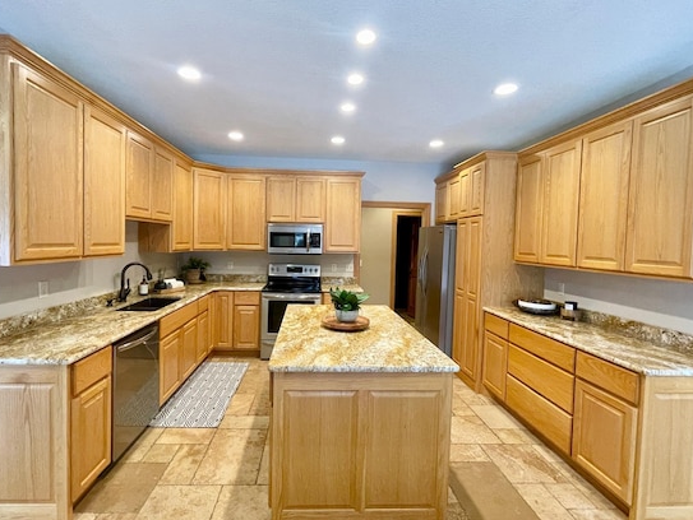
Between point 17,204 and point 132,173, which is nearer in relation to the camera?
point 17,204

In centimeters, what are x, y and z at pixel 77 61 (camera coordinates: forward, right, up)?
(216, -183, 135)

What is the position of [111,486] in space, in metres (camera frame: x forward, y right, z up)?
(2.04, -1.47, -1.41)

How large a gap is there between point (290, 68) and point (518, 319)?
270cm

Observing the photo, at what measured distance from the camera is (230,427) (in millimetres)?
2720

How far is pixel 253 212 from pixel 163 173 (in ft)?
4.18

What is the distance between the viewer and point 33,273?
2.17m

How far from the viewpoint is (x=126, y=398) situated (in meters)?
2.26

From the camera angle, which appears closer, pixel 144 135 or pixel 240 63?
pixel 240 63

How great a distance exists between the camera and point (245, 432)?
2.66 m

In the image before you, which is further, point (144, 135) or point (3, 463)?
point (144, 135)

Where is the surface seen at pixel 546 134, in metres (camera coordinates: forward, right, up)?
(3.70, 2.13, 1.35)

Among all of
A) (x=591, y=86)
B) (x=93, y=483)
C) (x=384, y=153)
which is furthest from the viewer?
(x=384, y=153)

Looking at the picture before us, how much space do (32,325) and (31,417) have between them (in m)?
0.76

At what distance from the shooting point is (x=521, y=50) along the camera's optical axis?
205 cm

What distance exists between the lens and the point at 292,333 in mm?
2198

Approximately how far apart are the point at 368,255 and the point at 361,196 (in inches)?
77.4

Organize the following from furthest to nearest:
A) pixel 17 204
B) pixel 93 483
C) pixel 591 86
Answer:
1. pixel 591 86
2. pixel 93 483
3. pixel 17 204

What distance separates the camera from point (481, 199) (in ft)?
11.5

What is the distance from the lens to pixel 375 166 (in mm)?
4944

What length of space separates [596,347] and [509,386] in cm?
103

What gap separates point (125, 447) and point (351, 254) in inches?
134

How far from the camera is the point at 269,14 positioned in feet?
5.57
